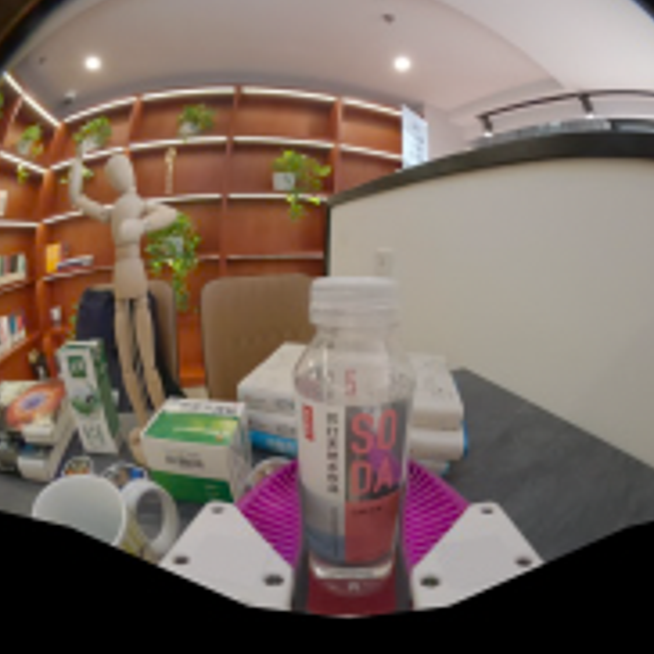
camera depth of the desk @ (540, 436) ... 1 ft
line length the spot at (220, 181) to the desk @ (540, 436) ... 8 ft
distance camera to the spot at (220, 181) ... 7 ft
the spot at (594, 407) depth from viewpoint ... 1 ft
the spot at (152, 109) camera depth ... 6 ft
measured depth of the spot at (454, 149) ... 8 ft
